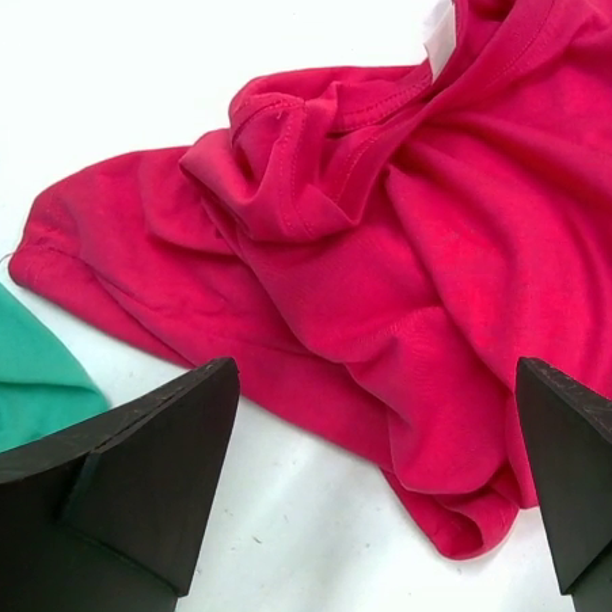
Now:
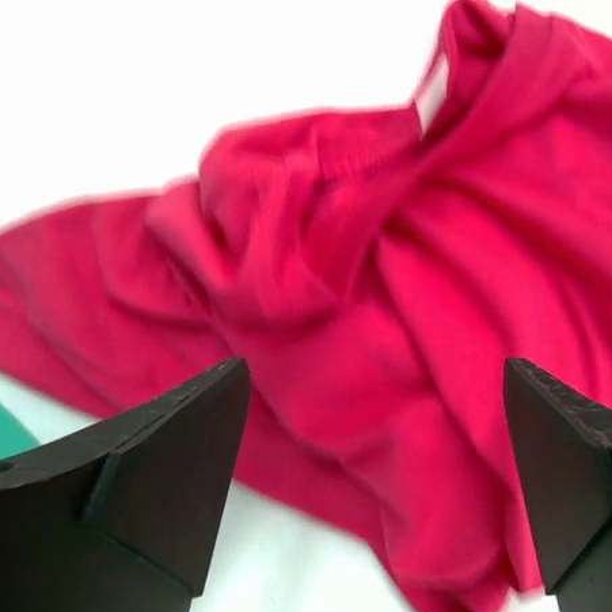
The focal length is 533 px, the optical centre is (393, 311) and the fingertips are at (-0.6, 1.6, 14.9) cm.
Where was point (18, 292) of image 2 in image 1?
[73, 233]
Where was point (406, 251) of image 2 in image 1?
[415, 181]
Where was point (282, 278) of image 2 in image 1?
[299, 202]
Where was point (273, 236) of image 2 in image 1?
[291, 163]
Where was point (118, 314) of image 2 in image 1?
[158, 249]
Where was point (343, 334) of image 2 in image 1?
[354, 252]
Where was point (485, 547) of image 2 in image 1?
[488, 455]
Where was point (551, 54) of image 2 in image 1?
[558, 9]
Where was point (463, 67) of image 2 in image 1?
[475, 26]
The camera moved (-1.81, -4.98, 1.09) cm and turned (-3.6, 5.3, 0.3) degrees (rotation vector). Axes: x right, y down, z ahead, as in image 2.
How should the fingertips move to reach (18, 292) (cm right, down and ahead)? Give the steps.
In image 1: (73, 233)
Lens distortion: small
With the camera's turn undone = (73, 233) rotated by (3.6, -5.3, -0.3) degrees = (-3, 194)
Shift in y = 194 − 292 = -98 px
Pixels from centre = 194 − 311 = -117 px
Depth = (focal length × move down − pixels from centre × move ahead) ÷ shift = (533 × (-4.98) − (-117) × 1.09) ÷ (-98) = (-2654.34 − (-127.53)) ÷ (-98) = -2526.81 ÷ (-98) = 25.8 cm
Right of the camera ≈ -18.4 cm
Down from the camera ≈ -0.9 cm
Offset = (right, down, depth) − fingertips = (-18.4, -0.9, 25.8) − (-0.6, 1.6, 14.9) = (-17.8, -2.5, 10.9) cm
Between the fingers? no
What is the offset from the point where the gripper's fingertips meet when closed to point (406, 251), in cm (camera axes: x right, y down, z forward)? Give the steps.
In image 1: (415, 181)
Lens distortion: small
With the camera's turn undone = (415, 181) rotated by (3.6, -5.3, -0.3) degrees = (365, 145)
Shift in y = 145 − 251 = -106 px
Pixels from centre = 145 − 311 = -166 px
Depth = (focal length × move down − pixels from centre × move ahead) ÷ shift = (533 × (-4.98) − (-166) × 1.09) ÷ (-106) = (-2654.34 − (-180.94)) ÷ (-106) = -2473.4 ÷ (-106) = 23.3 cm
Right of the camera = (x − centre x) × depth ÷ focal length = (406 − 393) × 23.3 ÷ 533 = 0.6 cm
Down from the camera = (y − centre y) × depth ÷ focal length = (251 − 311) × 23.3 ÷ 533 = -2.6 cm
Offset = (right, down, depth) − fingertips = (0.6, -2.6, 23.3) − (-0.6, 1.6, 14.9) = (1.2, -4.2, 8.4) cm
Between the fingers? no
